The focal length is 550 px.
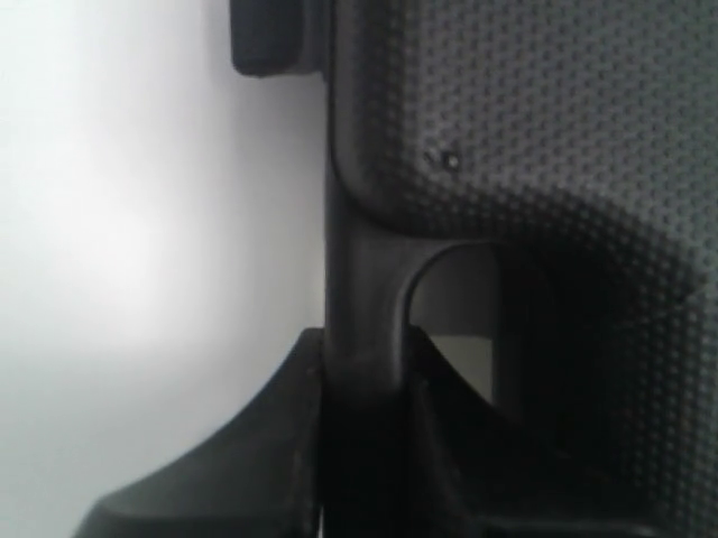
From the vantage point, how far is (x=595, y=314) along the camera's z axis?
0.275ft

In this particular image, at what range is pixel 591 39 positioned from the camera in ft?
0.243

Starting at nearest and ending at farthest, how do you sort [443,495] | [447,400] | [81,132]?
[443,495] < [447,400] < [81,132]

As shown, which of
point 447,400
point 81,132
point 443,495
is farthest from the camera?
point 81,132

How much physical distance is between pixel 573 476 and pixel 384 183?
42 millimetres

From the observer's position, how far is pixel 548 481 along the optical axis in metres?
0.062

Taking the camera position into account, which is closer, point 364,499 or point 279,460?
point 279,460

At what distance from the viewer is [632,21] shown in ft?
0.244

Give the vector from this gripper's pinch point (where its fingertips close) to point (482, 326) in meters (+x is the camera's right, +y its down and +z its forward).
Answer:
(0.028, -0.013, 0.010)

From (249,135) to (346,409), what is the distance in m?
0.070

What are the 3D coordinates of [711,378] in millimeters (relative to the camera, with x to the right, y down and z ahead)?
(49, 19, 77)

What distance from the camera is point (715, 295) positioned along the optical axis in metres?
0.076

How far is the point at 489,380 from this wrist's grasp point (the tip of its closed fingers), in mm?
32

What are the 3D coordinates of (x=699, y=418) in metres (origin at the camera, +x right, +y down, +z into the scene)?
(0.048, 0.024, 0.078)

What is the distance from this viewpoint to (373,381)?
9.1 centimetres

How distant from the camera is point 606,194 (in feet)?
0.248

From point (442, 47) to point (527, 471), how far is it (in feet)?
0.176

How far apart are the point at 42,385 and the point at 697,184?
13.9 centimetres

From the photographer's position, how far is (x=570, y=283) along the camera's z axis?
8.5cm

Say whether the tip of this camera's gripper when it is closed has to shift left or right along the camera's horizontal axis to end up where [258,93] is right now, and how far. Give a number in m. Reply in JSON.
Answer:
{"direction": "left", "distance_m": 0.025}

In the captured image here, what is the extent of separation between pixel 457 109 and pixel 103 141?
0.295 feet

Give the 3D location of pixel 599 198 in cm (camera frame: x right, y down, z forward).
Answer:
(3.3, -0.6, 7.5)

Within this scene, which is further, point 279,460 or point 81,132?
point 81,132

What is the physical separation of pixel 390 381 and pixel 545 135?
0.045m

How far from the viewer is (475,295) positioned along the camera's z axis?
128mm
